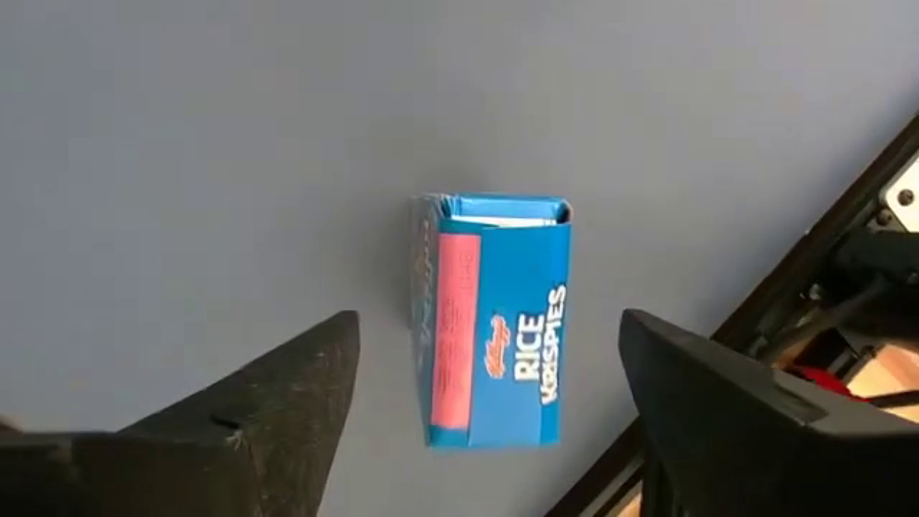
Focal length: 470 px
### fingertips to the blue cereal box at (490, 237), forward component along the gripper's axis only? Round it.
About 3 centimetres

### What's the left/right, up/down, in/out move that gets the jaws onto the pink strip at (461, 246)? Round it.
1 centimetre left, 1 centimetre up and 3 centimetres forward

